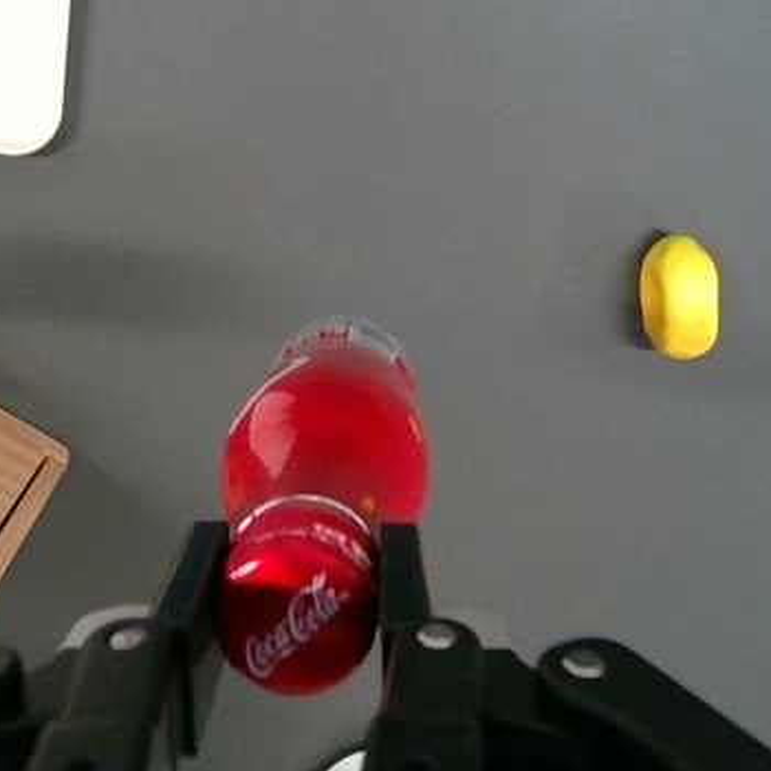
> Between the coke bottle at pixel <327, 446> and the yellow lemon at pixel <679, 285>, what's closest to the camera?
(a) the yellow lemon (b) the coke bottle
b
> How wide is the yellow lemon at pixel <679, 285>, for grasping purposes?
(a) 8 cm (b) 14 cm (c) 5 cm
c
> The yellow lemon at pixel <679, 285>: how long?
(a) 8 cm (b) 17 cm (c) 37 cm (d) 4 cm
a
